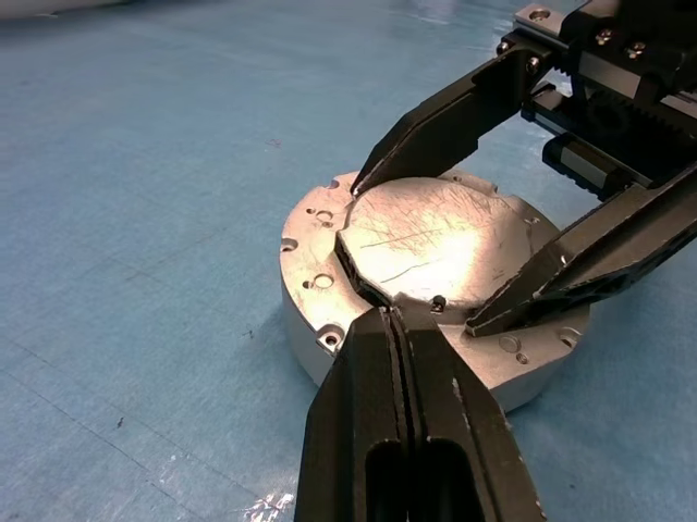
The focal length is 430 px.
[request] Could you check if the motor housing @ (x=317, y=327) is closer to the camera than 0.2 m?
[reply] yes
[request] Which lies at a shorter distance from the camera: the surface at (x=377, y=357) or the surface at (x=221, y=368)?
[reply] the surface at (x=377, y=357)
[request] Does the surface at (x=416, y=187) or the surface at (x=405, y=251) sit farther from the camera?
[reply] the surface at (x=416, y=187)
[request] Depth of the surface at (x=149, y=278) from the viewer?
[reply] 0.162 m
